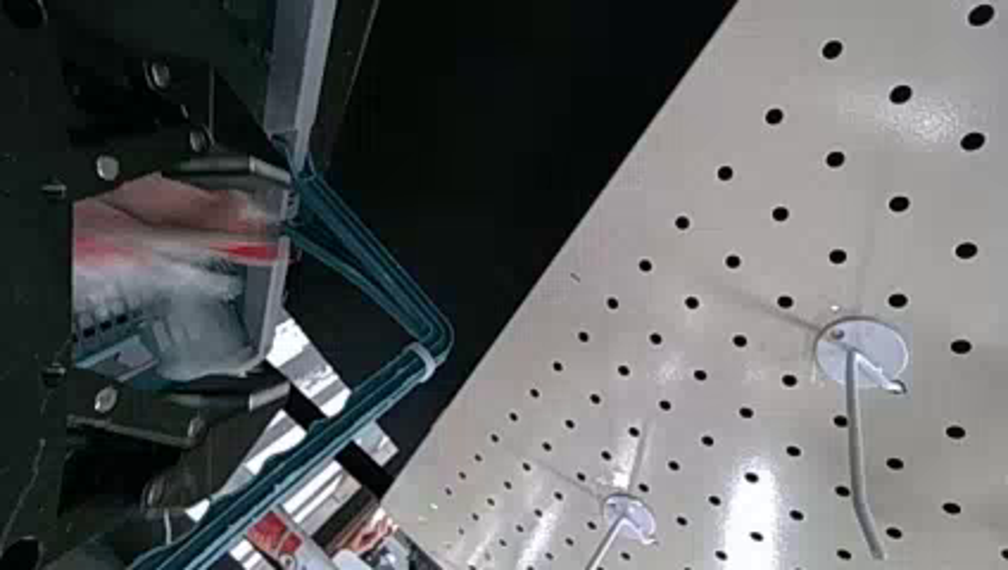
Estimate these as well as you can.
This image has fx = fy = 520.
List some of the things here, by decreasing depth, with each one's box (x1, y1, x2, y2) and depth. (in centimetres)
- white metal hook: [587, 494, 656, 570], 32.1 cm
- white metal hook: [815, 318, 908, 560], 21.8 cm
- white pegboard: [385, 0, 1008, 570], 20.6 cm

